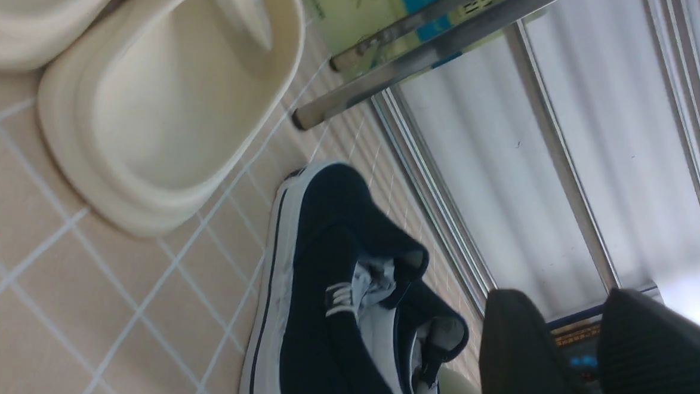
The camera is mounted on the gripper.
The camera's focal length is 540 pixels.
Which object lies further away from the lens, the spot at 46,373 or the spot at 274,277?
The spot at 274,277.
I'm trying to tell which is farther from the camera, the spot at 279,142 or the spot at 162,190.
The spot at 279,142.
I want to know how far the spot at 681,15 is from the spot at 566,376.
~806 millimetres.
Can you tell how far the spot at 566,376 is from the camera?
~86 millimetres.
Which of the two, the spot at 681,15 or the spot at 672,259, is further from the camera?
The spot at 672,259.
